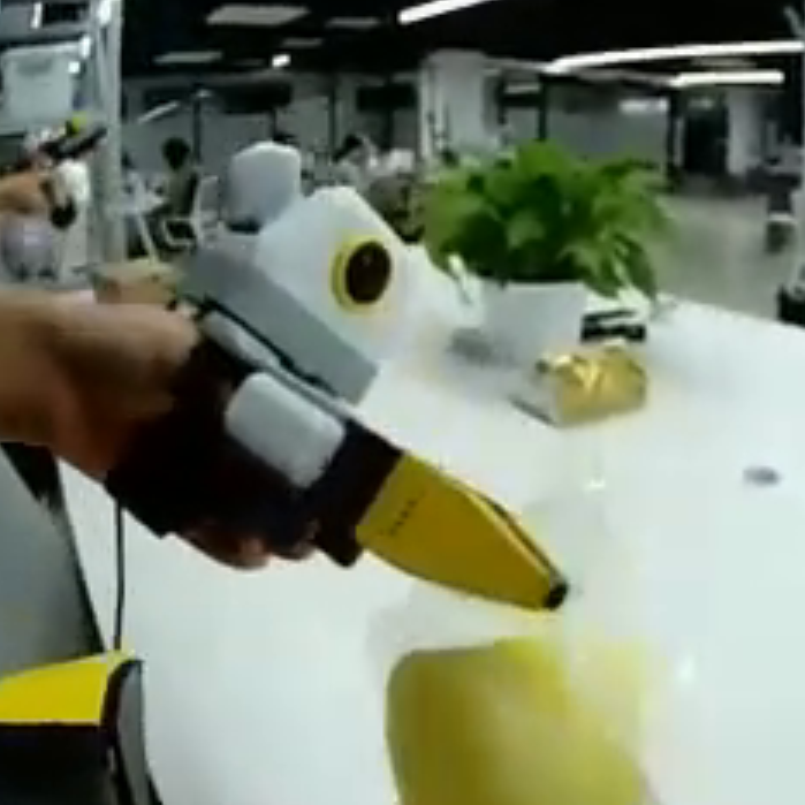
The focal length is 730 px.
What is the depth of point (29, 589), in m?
0.42
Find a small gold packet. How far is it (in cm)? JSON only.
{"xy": [582, 385], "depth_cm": 83.3}
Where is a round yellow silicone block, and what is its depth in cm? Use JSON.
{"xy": [513, 737], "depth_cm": 15.5}
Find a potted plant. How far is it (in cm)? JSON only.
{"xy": [544, 222], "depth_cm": 94.2}
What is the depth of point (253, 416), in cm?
19.1
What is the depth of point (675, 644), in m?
0.45
